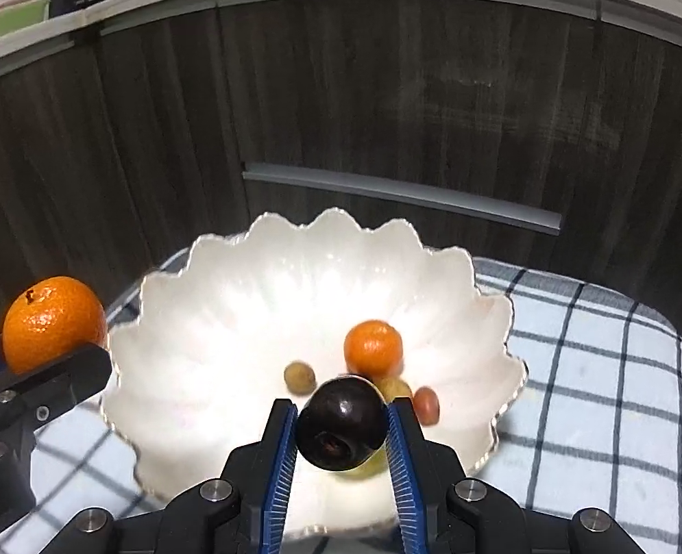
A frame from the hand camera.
farther target (the spot at pixel column 136, row 202, the spot at pixel column 145, row 438): The spot at pixel column 136, row 202
depth to the spot at pixel column 322, row 395: 11 centimetres
the spot at pixel column 247, row 362 depth (from camera): 33 centimetres
camera range to the spot at pixel column 393, row 95: 59 centimetres
depth to the spot at pixel column 210, row 1: 59 centimetres
Euclidean distance the spot at pixel column 393, row 95 to the spot at pixel column 247, row 362: 46 centimetres
